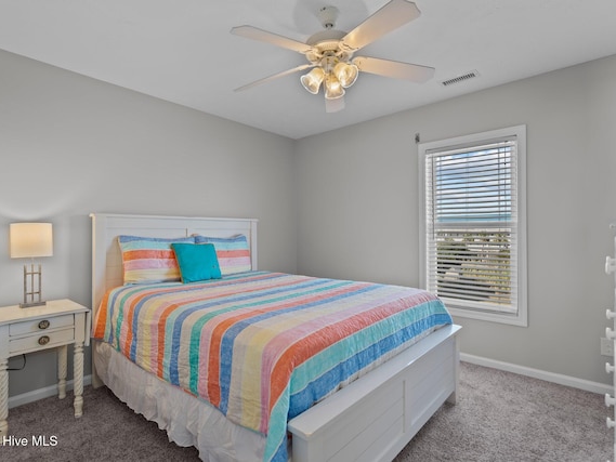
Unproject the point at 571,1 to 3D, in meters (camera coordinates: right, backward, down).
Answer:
(1.51, -1.98, -1.32)

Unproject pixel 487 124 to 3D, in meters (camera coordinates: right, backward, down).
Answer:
(1.65, -3.15, -0.97)

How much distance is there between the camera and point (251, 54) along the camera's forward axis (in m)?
2.52

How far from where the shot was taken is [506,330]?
306cm

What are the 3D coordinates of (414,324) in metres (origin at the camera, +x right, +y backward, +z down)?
(0.67, -2.16, 0.58)

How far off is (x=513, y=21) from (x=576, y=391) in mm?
2713

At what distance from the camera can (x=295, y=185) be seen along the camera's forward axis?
480cm

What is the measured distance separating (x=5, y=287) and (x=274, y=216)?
275 centimetres

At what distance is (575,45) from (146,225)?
11.9 ft

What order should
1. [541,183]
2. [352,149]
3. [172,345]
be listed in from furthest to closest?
1. [352,149]
2. [541,183]
3. [172,345]

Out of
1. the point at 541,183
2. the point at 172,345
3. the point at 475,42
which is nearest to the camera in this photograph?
the point at 172,345

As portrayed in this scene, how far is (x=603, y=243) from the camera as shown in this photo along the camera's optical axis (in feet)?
8.54

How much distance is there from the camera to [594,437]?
2057 mm

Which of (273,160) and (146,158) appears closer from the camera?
(146,158)

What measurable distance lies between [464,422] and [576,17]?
264 centimetres

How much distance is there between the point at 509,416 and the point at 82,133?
3.85m

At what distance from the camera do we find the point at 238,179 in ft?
13.3

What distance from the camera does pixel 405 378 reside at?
186cm

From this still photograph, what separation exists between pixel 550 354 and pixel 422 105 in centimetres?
255

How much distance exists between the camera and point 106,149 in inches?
117

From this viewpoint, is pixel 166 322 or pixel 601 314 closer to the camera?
pixel 166 322

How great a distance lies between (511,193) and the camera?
3.05m

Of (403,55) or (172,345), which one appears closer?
(172,345)
